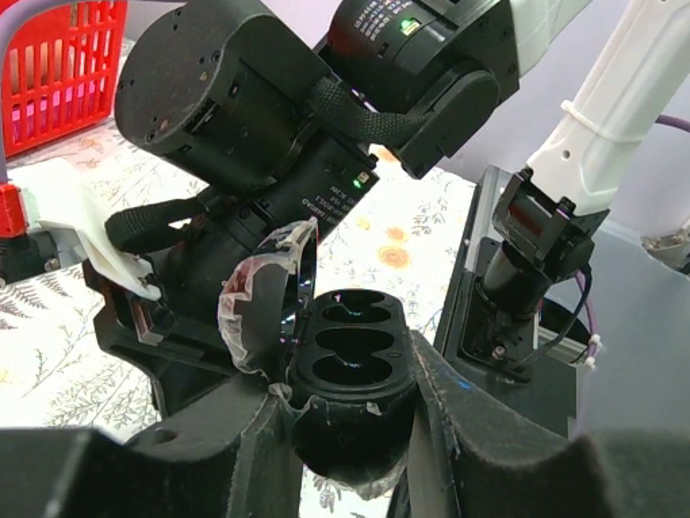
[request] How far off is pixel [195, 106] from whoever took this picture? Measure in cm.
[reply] ~18.2 cm.
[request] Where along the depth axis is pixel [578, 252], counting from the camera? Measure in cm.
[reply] ~44.0 cm.
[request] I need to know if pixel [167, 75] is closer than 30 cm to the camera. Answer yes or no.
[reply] Yes.
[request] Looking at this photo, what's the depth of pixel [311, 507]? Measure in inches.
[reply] ~3.1 in.
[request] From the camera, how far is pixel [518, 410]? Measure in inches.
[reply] ~17.4 in.
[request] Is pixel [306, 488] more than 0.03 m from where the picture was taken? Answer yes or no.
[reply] Yes.
